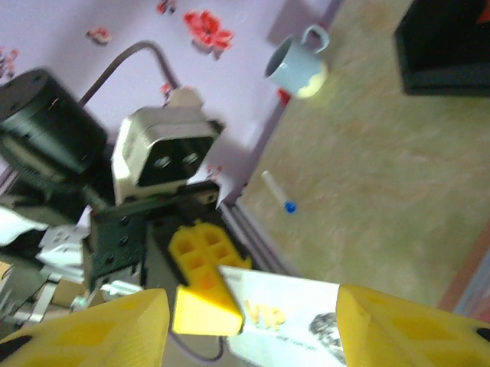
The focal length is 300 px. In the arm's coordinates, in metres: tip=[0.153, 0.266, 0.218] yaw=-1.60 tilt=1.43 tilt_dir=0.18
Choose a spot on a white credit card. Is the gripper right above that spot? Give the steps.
White credit card: pixel (289, 326)
Going straight down, the gripper lands: right of the picture
Gap right in the picture: about -0.031 m
Gap up in the picture: about 0.015 m
Picture right, in the arm's axes = (cos(yaw), sin(yaw)) = (cos(-1.60), sin(-1.60)) = (-0.029, -1.000)
Picture up, in the arm's axes = (-sin(yaw), cos(yaw)) = (1.000, -0.029)
Move = gap right * picture right + gap up * picture up = -0.031 * (-0.029, -1.000) + 0.015 * (1.000, -0.029) = (0.016, 0.031) m
Target = tip + move = (0.153, 0.266) + (0.016, 0.031) = (0.169, 0.297) m
Distance to move = sqrt(0.016^2 + 0.031^2) = 0.035 m
Lined up (within 0.02 m)? 0.035 >= 0.02, so no
